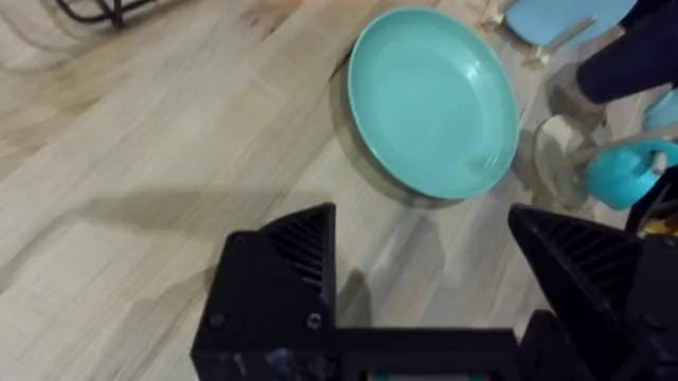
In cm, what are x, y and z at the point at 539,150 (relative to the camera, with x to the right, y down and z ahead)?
(20.8, -4.5, 39.5)

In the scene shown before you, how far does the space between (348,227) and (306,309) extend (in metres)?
0.18

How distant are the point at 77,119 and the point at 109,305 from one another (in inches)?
4.78

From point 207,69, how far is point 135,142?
7.6 centimetres

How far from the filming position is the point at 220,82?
291mm

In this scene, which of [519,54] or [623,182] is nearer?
[623,182]

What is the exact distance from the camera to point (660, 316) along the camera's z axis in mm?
129

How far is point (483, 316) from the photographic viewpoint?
336 mm

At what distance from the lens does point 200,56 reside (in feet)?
0.95

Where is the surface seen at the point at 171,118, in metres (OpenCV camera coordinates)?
(-0.116, -0.054, 0.272)

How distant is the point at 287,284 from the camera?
5.33 inches

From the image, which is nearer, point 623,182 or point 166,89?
point 166,89

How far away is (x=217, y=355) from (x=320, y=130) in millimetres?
223

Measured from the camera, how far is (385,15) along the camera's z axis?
1.083ft

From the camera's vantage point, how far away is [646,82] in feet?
1.29

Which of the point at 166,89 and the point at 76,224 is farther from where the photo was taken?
the point at 166,89

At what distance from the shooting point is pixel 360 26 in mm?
350

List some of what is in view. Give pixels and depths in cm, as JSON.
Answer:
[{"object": "plate", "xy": [434, 101], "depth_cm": 35.5}]
